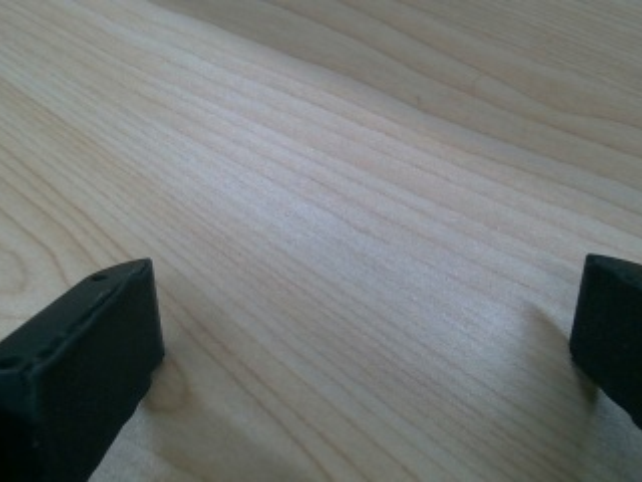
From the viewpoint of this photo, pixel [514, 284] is 10.7 centimeters away.
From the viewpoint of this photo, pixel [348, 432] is 9.3 centimeters away.
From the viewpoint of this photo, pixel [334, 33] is 14.9 centimeters away.
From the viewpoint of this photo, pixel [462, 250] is 11.2 centimeters away.
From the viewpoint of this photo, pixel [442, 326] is 10.3 centimeters away.
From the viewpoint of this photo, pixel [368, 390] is 9.7 centimeters away.
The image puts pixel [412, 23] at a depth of 15.1 centimeters.
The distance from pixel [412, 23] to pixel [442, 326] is 10.7 centimeters.
